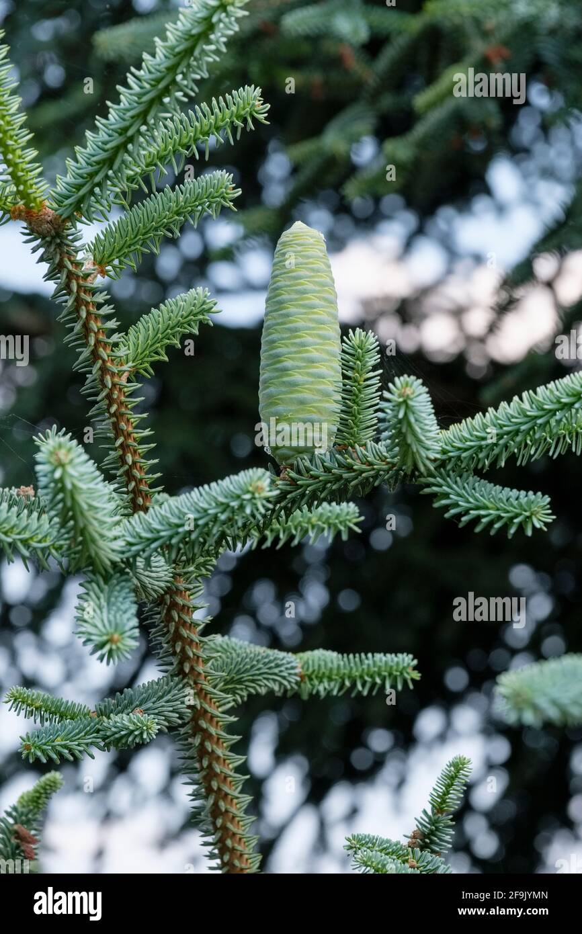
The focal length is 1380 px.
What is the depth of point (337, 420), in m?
0.705
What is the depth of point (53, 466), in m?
0.575
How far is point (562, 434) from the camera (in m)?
0.664
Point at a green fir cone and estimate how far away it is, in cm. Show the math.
Location: (301, 350)
Edges: (294, 462), (303, 225)
Size in the image = √((303 - 294)² + (462 - 225)²) = 237 px
Real size ≈ 12.0 cm
Depth = focal length × real size / size in the image = 1380 × 12.0 / 237 = 69.9 cm
